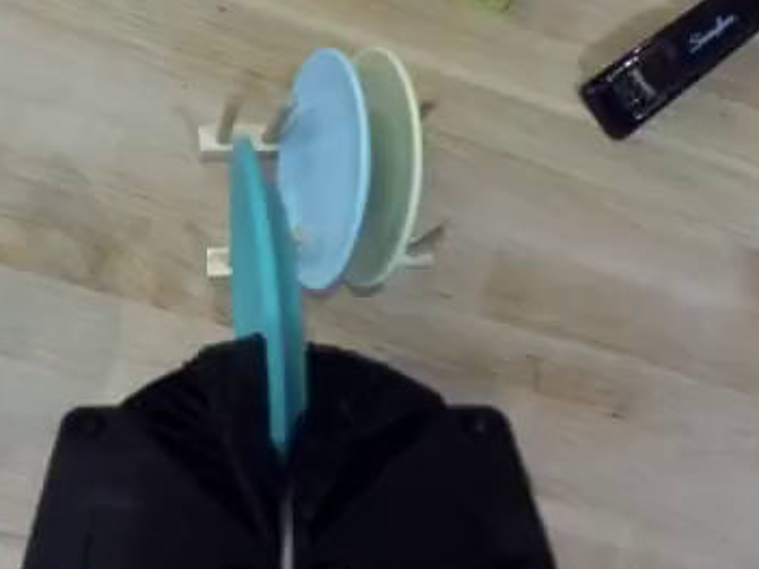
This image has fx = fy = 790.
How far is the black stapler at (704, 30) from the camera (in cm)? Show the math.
Physical span ≈ 3.4 cm
Edges: (690, 9), (725, 59)
Apparent span = sqrt((725 - 690)^2 + (59 - 9)^2) = 61 px
Distance from the camera = focal length * physical span / apparent span = 790 * 3.4 / 61 = 44.0 cm
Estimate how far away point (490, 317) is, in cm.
45.5
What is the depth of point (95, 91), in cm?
43.5
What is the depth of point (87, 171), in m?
0.429
